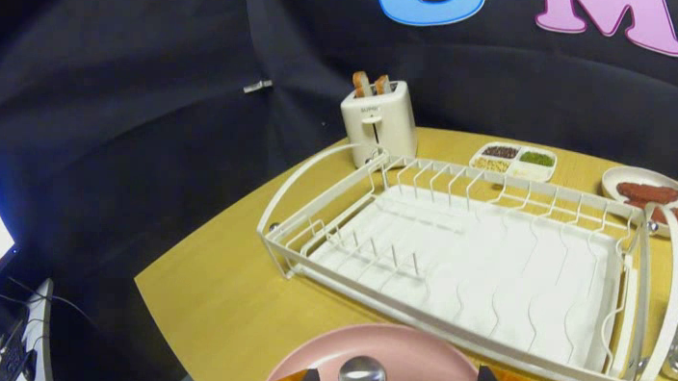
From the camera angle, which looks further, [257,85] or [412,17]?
[257,85]

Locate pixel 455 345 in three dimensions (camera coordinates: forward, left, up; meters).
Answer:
(0.232, -0.100, -0.156)

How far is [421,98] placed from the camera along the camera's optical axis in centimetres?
81.0

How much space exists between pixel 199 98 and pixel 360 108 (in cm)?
61.7

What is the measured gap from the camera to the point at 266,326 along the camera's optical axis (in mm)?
323

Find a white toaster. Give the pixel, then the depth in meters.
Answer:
[378,123], 0.547 meters

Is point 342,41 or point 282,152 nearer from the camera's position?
point 342,41

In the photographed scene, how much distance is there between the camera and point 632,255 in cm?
24.7

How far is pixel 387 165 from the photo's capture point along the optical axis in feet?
1.594

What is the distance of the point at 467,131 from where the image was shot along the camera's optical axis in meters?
0.773

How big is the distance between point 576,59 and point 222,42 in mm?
968

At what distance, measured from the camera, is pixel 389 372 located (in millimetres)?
222

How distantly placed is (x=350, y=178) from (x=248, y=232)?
21.7cm

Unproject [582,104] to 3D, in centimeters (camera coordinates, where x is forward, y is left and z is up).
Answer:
(52.6, -50.8, 25.7)

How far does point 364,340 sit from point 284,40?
1.021 m

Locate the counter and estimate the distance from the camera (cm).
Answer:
(218, 308), 37.3 cm

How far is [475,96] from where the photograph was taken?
0.703 meters

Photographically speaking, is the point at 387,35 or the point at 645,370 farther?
the point at 387,35

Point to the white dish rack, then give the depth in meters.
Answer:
(479, 265), 0.316 meters

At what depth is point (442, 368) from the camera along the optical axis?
0.207 metres
